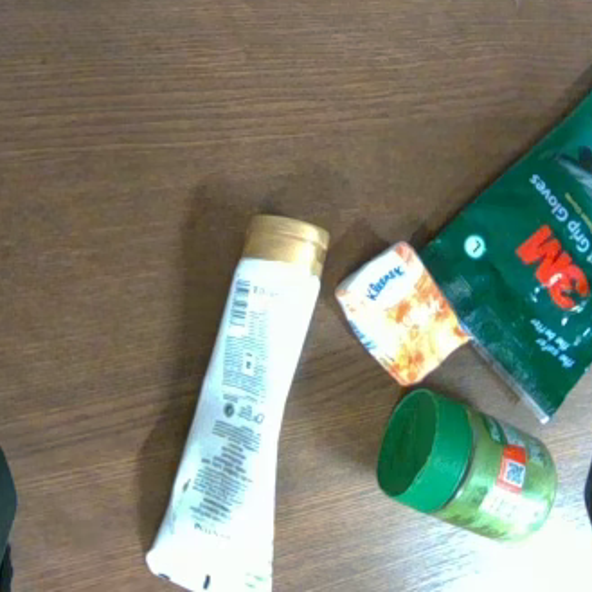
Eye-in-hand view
If this photo were flipped left-to-right, would the tan cap at [285, 240] appear to the right or left of the green ribbed cap at [423, 457]?
Right.
Pick the item nearer the photo's right edge: the tan cap at [285, 240] or the green ribbed cap at [423, 457]?
The green ribbed cap.
